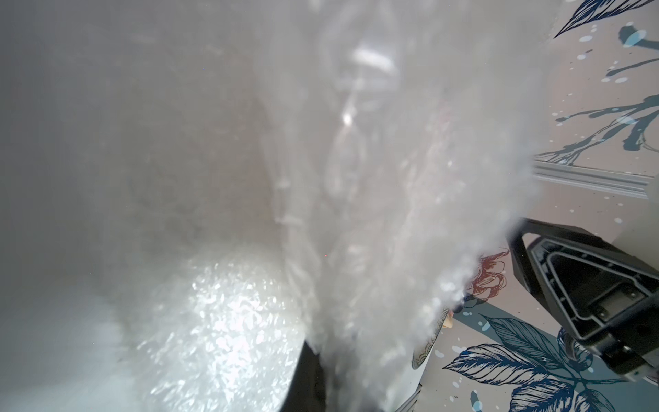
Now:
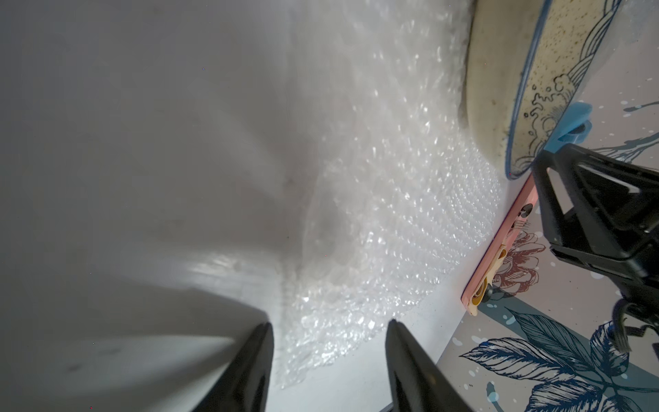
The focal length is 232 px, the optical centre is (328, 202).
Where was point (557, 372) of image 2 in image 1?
[532, 373]
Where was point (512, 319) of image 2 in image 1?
[487, 325]
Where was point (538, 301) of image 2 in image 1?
[508, 305]
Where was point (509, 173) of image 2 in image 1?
moved
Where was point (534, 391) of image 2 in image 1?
[514, 395]
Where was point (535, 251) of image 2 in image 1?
[501, 255]
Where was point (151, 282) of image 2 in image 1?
out of view
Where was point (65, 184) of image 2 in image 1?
out of view
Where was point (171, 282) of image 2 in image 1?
out of view
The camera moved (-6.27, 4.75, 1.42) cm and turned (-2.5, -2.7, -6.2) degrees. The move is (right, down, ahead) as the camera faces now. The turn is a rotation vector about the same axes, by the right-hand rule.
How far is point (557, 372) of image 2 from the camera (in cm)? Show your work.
In image 1: (532, 373)
Lens distortion: small, but non-square pixels can throw off triangulation
Estimated depth ~ 57.6 cm
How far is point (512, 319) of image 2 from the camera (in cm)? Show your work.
In image 1: (487, 325)
Lens distortion: small, but non-square pixels can throw off triangulation
Estimated depth ~ 65.8 cm
